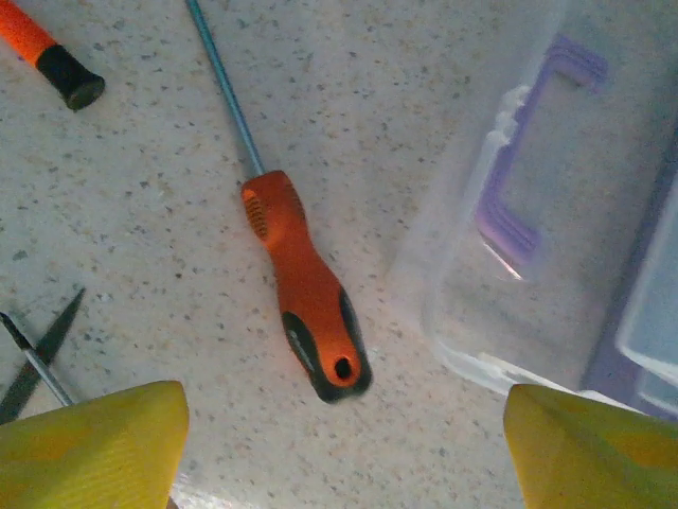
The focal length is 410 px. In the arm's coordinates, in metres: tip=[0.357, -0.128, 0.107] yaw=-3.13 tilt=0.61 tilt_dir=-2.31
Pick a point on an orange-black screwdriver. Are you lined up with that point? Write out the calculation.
Orange-black screwdriver: pixel (307, 286)
Spot straight below the gripper: (251, 324)
Error right in the picture ~ 0.017 m
Error up in the picture ~ 0.018 m
Picture right, in the arm's axes = (cos(yaw), sin(yaw)) = (cos(-3.13), sin(-3.13)) = (-1.000, -0.012)
Picture up, in the arm's axes = (-sin(yaw), cos(yaw)) = (0.012, -1.000)
Move = error right * picture right + error up * picture up = 0.017 * (-1.000, -0.012) + 0.018 * (0.012, -1.000) = (-0.017, -0.018) m
Goal = tip + move = (0.357, -0.128) + (-0.017, -0.018) = (0.340, -0.146) m
Length of the move = sqrt((-0.017)**2 + (-0.018)**2) = 0.025 m
Lined up (within 0.02 m)? 0.025 >= 0.02, so no
